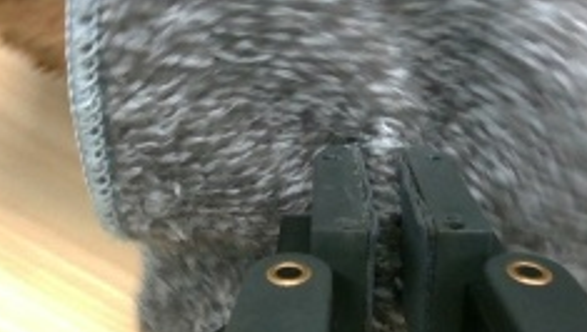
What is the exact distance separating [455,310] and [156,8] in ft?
0.21

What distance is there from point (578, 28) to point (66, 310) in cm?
17.3

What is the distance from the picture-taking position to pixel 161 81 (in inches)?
3.49

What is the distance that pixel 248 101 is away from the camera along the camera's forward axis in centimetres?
8.8

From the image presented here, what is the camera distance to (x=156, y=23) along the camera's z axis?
3.42 inches

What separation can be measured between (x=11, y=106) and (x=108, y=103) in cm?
16.8

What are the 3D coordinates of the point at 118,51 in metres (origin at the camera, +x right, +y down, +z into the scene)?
(-0.028, -0.018, 0.088)

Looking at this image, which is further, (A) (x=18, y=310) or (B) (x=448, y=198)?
(A) (x=18, y=310)

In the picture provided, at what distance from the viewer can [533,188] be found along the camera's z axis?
0.08 meters

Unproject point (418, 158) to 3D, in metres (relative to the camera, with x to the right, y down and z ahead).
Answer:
(0.020, -0.001, 0.086)

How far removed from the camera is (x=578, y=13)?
0.08 metres

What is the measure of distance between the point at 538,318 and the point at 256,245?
47mm

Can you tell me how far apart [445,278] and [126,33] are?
6.1 cm

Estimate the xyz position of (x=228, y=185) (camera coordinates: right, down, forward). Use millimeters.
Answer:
(-10, 3, 90)

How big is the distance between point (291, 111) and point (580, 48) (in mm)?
47

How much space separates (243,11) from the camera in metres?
0.09

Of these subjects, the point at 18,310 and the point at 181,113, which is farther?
the point at 18,310

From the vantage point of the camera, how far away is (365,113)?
0.09m

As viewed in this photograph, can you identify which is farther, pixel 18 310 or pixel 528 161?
pixel 18 310

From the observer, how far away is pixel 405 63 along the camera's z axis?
88 millimetres

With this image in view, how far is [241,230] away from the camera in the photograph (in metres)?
0.09
